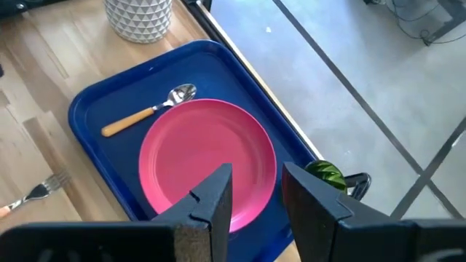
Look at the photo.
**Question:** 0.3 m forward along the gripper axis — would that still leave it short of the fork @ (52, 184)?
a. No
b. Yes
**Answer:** a

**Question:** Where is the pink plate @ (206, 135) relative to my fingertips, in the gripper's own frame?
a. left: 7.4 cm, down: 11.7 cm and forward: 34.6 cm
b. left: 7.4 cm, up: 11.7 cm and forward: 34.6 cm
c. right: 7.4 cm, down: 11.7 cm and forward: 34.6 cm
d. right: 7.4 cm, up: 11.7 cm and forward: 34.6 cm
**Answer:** a

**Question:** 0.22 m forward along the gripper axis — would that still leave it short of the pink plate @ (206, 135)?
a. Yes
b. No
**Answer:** a

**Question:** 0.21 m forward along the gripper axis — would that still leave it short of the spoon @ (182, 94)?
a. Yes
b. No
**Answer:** a

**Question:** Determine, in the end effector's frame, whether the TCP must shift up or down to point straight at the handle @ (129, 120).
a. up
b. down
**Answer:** b

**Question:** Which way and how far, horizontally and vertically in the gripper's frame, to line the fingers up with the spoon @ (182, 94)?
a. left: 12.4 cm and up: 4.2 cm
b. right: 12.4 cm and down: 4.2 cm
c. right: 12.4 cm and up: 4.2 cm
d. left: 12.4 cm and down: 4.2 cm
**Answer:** d

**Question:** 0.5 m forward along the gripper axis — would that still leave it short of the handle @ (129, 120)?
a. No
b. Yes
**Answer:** a

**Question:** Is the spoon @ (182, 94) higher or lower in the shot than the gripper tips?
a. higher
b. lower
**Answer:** a

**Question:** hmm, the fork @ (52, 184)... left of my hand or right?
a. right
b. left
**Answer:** b

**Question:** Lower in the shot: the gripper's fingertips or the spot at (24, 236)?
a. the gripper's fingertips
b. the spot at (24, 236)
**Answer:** b

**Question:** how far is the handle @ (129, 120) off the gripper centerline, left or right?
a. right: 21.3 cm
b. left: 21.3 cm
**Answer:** b

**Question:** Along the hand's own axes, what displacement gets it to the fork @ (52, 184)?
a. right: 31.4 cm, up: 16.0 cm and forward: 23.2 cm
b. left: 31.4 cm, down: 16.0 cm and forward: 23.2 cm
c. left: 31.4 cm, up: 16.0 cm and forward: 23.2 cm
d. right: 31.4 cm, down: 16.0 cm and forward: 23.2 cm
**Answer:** b

